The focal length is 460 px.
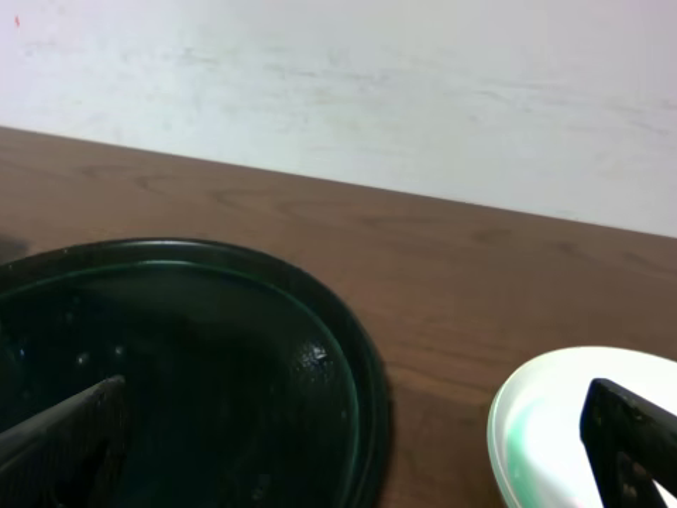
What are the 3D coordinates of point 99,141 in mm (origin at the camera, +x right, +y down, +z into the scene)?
(-370, -174, 712)

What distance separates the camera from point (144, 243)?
1.403 feet

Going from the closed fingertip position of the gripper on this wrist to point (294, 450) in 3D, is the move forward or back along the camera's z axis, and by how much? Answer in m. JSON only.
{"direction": "forward", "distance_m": 0.174}

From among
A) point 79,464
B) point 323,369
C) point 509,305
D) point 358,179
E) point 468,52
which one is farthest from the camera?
point 358,179

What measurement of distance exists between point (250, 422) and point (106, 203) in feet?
1.205

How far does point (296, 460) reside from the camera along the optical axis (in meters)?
0.264

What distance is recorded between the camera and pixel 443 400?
12.10 inches

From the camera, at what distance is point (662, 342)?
14.34 inches

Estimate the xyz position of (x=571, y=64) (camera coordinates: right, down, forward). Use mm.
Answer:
(243, -198, 467)

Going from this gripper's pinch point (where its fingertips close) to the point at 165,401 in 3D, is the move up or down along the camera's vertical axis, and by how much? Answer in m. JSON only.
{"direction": "down", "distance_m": 0.060}

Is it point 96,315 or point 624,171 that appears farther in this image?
point 624,171

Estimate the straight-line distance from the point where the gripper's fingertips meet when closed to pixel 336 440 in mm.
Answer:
197

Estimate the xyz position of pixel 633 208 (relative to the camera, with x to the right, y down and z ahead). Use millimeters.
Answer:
(339, -52, 513)

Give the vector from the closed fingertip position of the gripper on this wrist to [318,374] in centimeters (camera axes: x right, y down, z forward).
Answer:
(-1.6, 5.0, 22.6)

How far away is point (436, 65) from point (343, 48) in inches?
4.40

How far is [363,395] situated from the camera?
0.993ft

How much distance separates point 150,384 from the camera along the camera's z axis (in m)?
0.306

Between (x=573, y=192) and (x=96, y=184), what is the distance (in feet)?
1.907

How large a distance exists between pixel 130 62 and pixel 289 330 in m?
0.497

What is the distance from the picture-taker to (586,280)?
43.6cm

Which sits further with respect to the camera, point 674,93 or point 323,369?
point 674,93

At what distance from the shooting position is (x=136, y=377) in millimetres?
312

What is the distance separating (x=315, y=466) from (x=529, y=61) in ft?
1.469

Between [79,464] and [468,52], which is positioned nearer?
[79,464]

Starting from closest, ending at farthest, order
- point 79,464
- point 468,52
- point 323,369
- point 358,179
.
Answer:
point 79,464 → point 323,369 → point 468,52 → point 358,179

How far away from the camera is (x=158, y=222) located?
0.503m

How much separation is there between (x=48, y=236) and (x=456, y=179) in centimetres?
45.7
